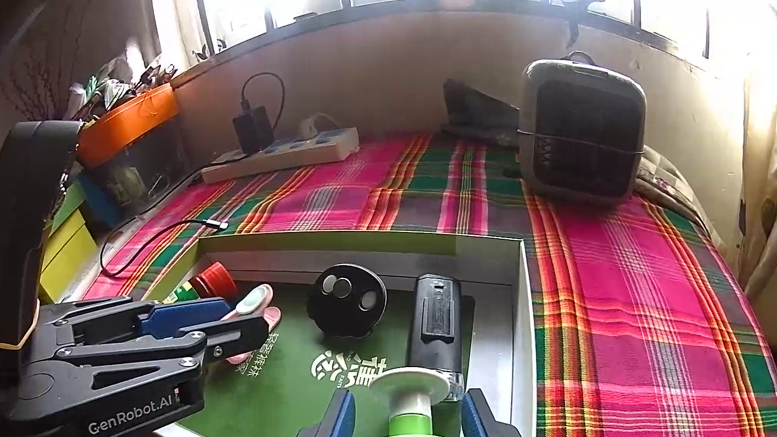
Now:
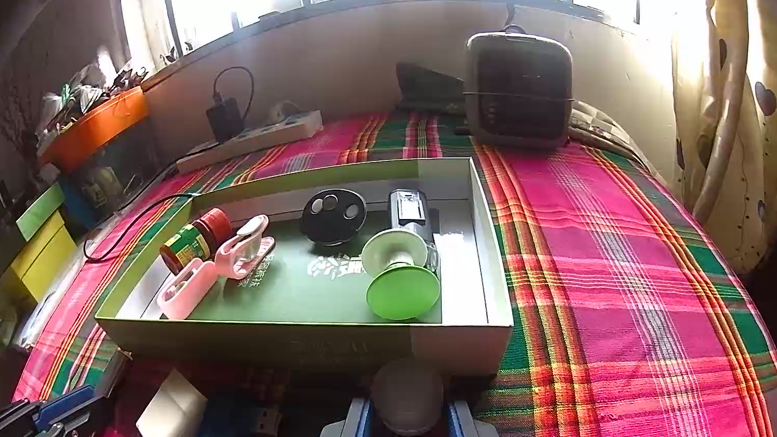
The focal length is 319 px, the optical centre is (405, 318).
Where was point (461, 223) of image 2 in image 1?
[499, 323]
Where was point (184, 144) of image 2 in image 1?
[213, 148]
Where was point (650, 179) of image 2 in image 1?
[712, 253]
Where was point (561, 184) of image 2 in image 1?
[619, 263]
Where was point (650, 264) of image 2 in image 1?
[702, 390]
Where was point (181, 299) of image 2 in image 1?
hidden
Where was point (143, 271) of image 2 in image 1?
hidden
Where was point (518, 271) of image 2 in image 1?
[554, 406]
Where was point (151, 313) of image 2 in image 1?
hidden
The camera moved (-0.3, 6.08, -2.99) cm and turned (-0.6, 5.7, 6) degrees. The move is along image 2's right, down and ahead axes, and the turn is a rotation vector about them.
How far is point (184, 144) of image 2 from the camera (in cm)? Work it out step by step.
Same point in image 1: (213, 148)
Lens distortion: too large to triangulate
Depth ≈ 46.2 cm
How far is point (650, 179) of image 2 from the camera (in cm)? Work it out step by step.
Same point in image 1: (712, 253)
Lens distortion: too large to triangulate
Depth ≈ 26.1 cm
